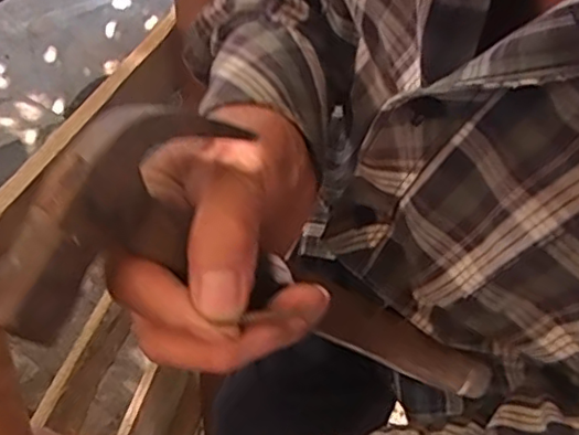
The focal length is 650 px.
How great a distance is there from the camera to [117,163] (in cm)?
21.8

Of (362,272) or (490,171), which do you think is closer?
(490,171)

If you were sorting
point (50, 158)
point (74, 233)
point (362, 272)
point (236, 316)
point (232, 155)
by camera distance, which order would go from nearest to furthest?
point (74, 233) → point (236, 316) → point (232, 155) → point (362, 272) → point (50, 158)

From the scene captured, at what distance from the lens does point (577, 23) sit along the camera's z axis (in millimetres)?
169

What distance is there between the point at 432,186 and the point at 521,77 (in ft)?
0.295

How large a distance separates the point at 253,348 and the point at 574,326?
12.0 centimetres

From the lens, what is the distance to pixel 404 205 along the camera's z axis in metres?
0.289

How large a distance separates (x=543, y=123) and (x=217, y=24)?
0.189m

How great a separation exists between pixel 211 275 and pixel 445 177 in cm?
10.4

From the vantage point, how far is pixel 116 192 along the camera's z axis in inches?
8.62

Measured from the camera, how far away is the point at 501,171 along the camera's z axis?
243 mm

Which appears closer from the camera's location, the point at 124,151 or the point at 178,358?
the point at 124,151

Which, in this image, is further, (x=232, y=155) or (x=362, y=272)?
(x=362, y=272)

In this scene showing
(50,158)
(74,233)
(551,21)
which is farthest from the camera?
(50,158)

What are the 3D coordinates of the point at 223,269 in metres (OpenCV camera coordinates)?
(-0.024, 0.019, 0.235)

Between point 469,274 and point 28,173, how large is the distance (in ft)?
1.016

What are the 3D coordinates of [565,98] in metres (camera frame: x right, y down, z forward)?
(0.082, -0.035, 0.200)

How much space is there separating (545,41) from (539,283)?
10.6 centimetres

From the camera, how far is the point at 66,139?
480 mm

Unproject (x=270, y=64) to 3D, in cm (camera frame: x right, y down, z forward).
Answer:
(-0.9, -7.2, 30.7)

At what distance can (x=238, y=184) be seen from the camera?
255 millimetres

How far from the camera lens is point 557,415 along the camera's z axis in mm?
275

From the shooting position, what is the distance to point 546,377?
305mm
